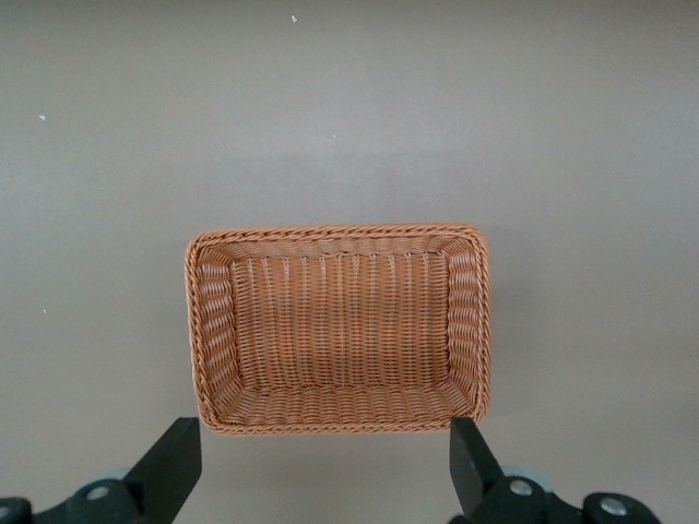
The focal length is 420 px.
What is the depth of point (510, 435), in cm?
56.3
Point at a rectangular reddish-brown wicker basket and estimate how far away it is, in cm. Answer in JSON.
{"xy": [329, 328], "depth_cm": 54.1}
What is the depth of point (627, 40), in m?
0.506
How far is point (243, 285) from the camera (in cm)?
53.4
